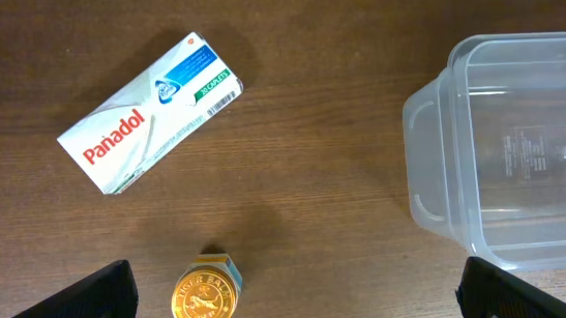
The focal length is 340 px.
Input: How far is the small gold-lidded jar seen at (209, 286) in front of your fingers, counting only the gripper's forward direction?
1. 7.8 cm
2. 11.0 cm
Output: 1
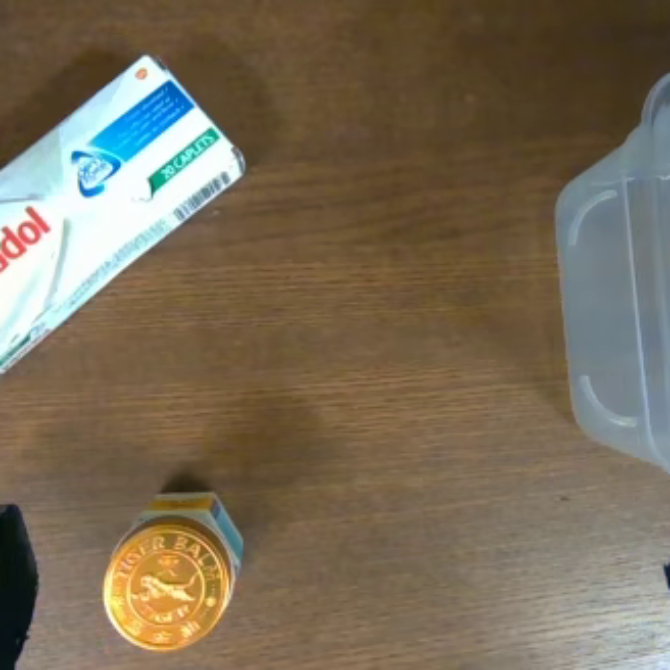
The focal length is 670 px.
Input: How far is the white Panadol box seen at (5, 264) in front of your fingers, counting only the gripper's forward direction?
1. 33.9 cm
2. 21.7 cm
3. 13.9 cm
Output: 3
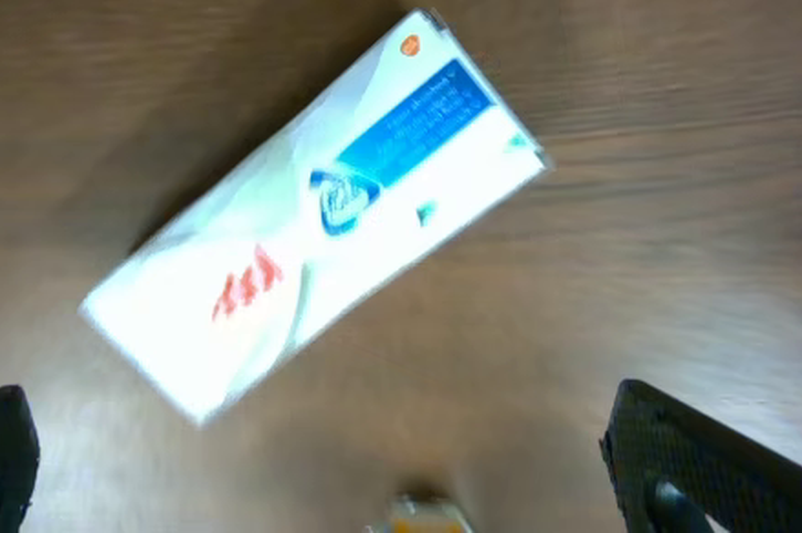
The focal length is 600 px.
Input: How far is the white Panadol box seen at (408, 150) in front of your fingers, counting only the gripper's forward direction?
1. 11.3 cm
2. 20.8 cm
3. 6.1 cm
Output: 3
